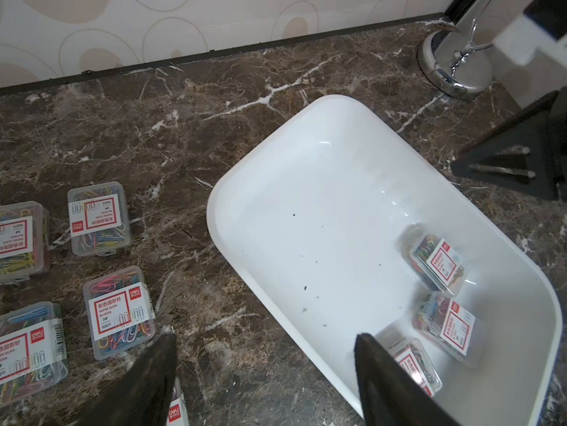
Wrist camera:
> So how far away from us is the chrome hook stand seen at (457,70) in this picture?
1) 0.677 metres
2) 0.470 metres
2) 0.470 metres
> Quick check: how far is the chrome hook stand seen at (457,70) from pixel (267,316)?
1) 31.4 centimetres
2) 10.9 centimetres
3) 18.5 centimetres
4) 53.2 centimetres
4) 53.2 centimetres
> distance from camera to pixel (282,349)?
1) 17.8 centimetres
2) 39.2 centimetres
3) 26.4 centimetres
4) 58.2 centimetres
3) 26.4 centimetres
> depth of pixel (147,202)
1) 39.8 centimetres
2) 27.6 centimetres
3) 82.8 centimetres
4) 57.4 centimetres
2) 27.6 centimetres
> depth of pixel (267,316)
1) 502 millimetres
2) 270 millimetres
2) 270 millimetres
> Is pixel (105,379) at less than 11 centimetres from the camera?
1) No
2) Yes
1) No
